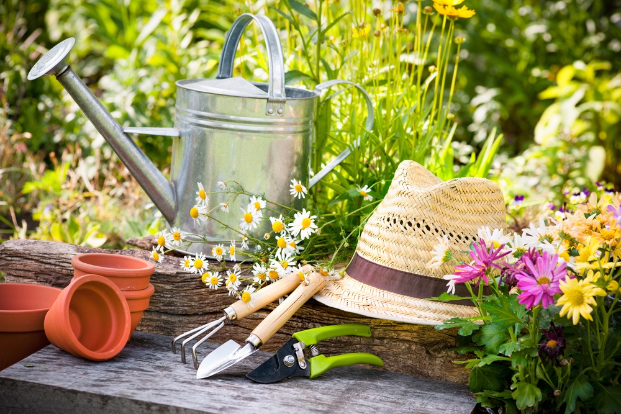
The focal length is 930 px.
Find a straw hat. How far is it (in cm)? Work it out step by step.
Position in the image: (413, 244)
Edge pixels: (359, 313), (474, 179)
Size in pixels = sqrt((474 - 359)**2 + (313 - 179)**2) = 177 px
Actual size ~ 25.4 cm
Depth = focal length * actual size / size in pixels = 930 * 25.4 / 177 = 133.5 cm
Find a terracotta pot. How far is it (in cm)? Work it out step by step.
Position in the image: (89, 319)
Edge pixels: (64, 349), (117, 286)
Size in pixels = sqrt((117 - 64)**2 + (349 - 286)**2) = 82 px
Actual size ~ 11.9 cm
Depth = focal length * actual size / size in pixels = 930 * 11.9 / 82 = 135.0 cm
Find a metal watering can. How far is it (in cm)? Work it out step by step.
Position in the image: (217, 135)
Edge pixels: (28, 77), (356, 144)
Size in pixels = sqrt((356 - 28)**2 + (144 - 77)**2) = 335 px
Actual size ~ 52.0 cm
Depth = focal length * actual size / size in pixels = 930 * 52.0 / 335 = 144.4 cm
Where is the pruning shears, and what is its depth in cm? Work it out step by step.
Position in the image: (317, 360)
Edge pixels: (246, 375), (370, 336)
Size in pixels = sqrt((370 - 246)**2 + (375 - 336)**2) = 130 px
Actual size ~ 18.5 cm
Depth = focal length * actual size / size in pixels = 930 * 18.5 / 130 = 132.3 cm
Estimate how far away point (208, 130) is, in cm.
142.7
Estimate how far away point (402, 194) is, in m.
1.340
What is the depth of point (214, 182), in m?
1.447
